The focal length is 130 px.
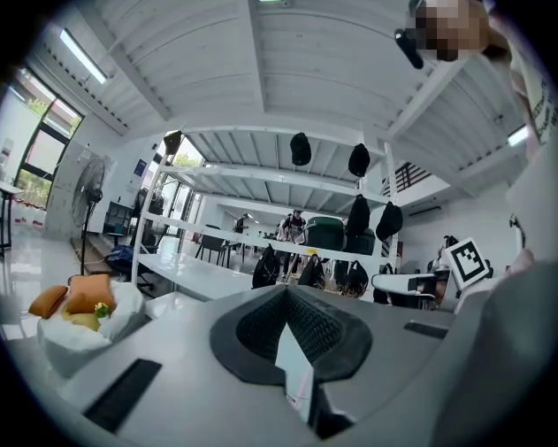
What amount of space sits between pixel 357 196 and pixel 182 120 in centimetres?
290.9

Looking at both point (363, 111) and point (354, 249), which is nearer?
point (354, 249)

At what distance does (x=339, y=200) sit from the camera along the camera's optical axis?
3.355ft

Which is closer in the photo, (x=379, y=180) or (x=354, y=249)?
(x=354, y=249)

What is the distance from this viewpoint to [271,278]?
67.9 centimetres

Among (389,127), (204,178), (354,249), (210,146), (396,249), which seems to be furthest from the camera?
(389,127)

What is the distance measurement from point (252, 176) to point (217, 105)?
1.885 meters

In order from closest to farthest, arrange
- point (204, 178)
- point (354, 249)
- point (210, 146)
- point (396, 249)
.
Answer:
point (396, 249), point (354, 249), point (204, 178), point (210, 146)

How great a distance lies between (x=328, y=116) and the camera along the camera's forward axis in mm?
1501

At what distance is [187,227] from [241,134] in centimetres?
87.8

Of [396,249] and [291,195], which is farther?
[291,195]

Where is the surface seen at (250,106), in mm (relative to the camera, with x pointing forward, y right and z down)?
(1593, -434, -1744)

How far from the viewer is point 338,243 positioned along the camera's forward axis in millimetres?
886

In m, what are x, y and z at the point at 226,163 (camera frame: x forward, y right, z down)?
(1.535, -0.658, -0.754)

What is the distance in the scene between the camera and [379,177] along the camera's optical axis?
1.274 meters

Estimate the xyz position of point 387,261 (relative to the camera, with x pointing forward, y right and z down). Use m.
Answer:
(0.705, 0.703, 0.251)

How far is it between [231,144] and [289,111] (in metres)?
1.064

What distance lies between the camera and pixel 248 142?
111.0 cm

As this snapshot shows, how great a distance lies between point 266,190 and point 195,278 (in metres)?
0.874

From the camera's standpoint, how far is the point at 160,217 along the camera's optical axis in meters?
0.829

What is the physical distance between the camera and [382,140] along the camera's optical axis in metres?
1.450

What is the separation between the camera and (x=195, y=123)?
1696 millimetres

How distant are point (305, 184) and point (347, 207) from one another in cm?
58.1
